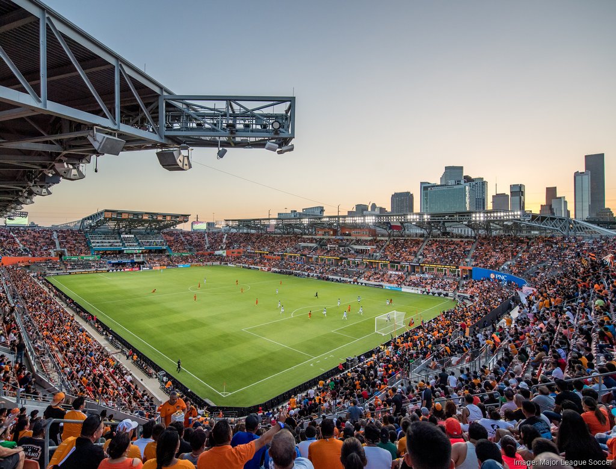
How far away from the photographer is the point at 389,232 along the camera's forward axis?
226 feet

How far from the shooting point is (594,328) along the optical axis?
11.6 metres

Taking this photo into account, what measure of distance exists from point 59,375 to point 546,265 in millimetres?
48726

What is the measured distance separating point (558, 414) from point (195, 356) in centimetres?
2332

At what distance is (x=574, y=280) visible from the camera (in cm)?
2227

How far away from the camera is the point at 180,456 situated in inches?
171

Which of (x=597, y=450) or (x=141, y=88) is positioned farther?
(x=141, y=88)

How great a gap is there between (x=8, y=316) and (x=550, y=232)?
202 feet

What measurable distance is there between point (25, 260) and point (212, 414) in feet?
220

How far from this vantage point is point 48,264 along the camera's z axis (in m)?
62.3

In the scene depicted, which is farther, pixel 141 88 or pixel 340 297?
pixel 340 297

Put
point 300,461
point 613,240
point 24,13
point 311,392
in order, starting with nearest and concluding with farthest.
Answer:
point 300,461
point 24,13
point 311,392
point 613,240

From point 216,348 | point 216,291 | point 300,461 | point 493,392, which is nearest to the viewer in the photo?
point 300,461

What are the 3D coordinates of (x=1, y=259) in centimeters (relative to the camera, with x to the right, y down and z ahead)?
(-5497, 442, 5844)

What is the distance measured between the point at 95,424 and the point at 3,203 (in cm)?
2684

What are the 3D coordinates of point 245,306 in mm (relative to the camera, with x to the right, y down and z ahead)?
(-7543, 8661, 39094)

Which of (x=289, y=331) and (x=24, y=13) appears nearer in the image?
(x=24, y=13)

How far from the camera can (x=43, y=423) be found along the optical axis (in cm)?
561

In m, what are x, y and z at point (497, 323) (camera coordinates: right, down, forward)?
(14.84, 6.94, 25.56)

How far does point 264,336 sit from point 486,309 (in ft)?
62.7

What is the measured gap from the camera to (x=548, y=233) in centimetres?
4900

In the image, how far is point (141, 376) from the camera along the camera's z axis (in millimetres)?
21234

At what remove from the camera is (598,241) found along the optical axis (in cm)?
3884
